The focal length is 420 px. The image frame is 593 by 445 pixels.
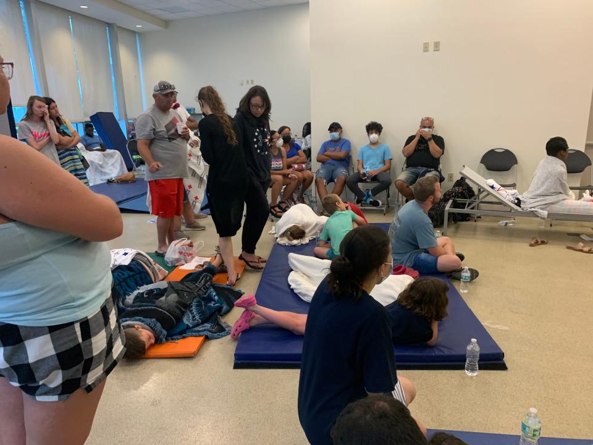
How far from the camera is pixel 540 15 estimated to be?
17.0ft

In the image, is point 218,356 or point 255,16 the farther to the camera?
point 255,16

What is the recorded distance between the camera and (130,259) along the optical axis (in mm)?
3201

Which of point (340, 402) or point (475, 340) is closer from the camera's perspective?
point (340, 402)

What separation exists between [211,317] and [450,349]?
153cm

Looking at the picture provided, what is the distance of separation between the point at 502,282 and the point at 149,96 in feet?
34.9

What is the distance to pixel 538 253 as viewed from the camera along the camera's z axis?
415 cm

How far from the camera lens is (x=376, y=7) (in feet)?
18.6

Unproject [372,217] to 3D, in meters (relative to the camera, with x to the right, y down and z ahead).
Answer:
(1.01, -0.06, 5.67)

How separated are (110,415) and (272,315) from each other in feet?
3.23

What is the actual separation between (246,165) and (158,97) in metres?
1.07

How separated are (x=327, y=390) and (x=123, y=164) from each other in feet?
25.8

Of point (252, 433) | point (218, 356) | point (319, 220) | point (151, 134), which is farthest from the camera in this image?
point (319, 220)

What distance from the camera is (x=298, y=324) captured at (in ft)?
8.37

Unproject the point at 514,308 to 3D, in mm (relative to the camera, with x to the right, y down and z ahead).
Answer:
(1568, 614, 3045)

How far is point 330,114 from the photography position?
6191 mm

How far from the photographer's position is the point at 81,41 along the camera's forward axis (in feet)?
31.0

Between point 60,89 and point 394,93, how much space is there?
7093 millimetres

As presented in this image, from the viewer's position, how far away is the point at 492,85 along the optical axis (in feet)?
18.0

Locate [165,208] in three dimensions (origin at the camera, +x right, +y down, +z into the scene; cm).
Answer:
(-121, -13, 391)

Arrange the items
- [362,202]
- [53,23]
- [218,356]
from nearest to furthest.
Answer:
[218,356]
[362,202]
[53,23]

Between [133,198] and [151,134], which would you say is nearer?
[151,134]

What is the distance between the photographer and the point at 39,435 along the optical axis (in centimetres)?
96
